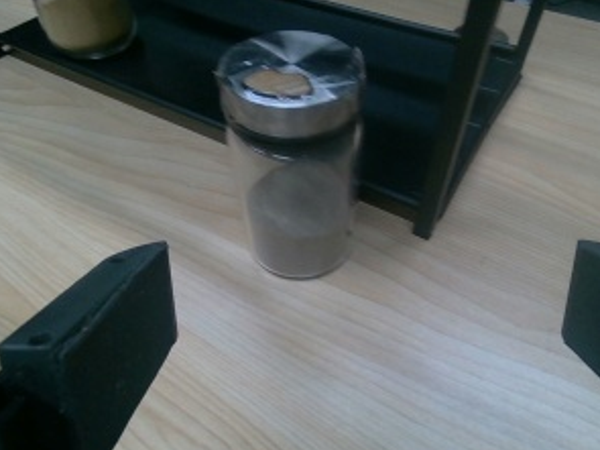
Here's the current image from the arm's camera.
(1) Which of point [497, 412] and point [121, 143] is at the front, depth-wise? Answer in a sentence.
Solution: Point [497, 412] is closer.
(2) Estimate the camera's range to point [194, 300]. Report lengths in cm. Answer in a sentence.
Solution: I'd say 21.9cm.
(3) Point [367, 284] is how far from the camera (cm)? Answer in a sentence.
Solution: It's roughly 22.3cm from the lens.
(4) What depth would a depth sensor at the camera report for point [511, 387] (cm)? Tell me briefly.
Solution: Roughly 18.4cm.
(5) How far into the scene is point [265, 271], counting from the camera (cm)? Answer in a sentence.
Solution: The camera is 23.0cm from point [265, 271].
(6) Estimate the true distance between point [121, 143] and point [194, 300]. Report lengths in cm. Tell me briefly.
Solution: Looks like 13.5cm.
